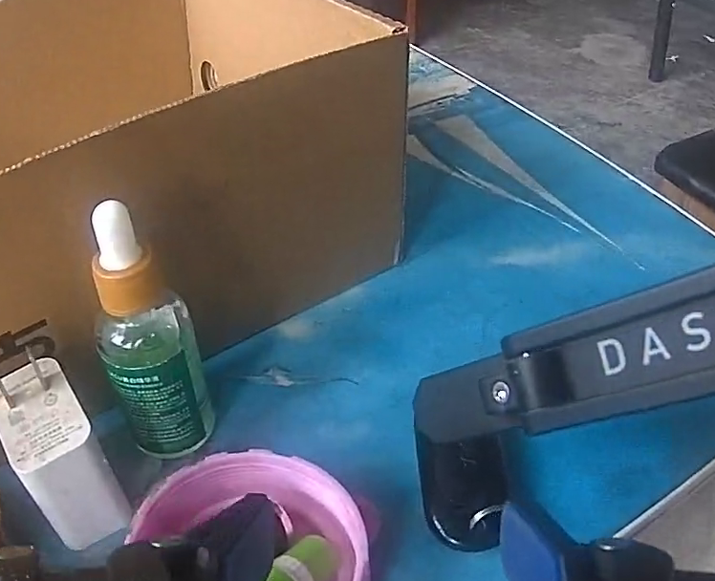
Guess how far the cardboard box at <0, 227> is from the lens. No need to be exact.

20 cm

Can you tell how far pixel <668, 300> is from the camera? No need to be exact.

11 cm

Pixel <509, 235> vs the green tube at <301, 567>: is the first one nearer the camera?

no

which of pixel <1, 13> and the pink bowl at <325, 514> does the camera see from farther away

pixel <1, 13>

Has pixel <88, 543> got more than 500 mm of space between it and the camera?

no

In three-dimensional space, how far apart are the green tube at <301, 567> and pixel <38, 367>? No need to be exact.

11 cm

